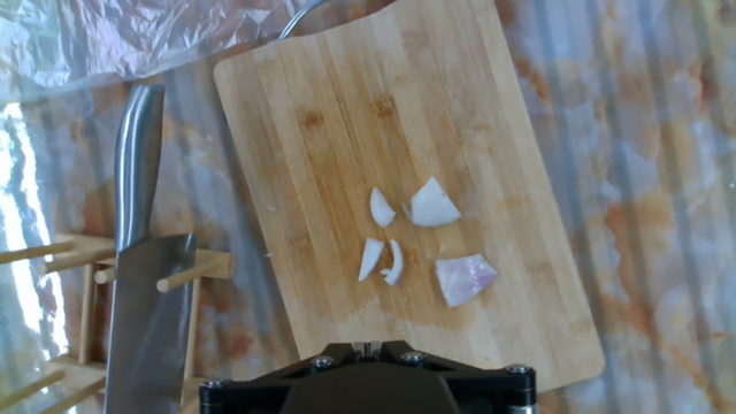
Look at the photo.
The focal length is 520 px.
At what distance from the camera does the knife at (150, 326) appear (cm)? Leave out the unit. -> 40.4
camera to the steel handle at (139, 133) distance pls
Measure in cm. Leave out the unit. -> 36.5
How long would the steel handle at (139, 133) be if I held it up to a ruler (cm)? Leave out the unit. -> 11.3
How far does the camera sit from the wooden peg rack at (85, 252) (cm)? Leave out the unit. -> 42.0
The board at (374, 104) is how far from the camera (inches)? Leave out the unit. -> 16.8
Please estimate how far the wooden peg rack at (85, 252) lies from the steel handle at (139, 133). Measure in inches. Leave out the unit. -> 4.8
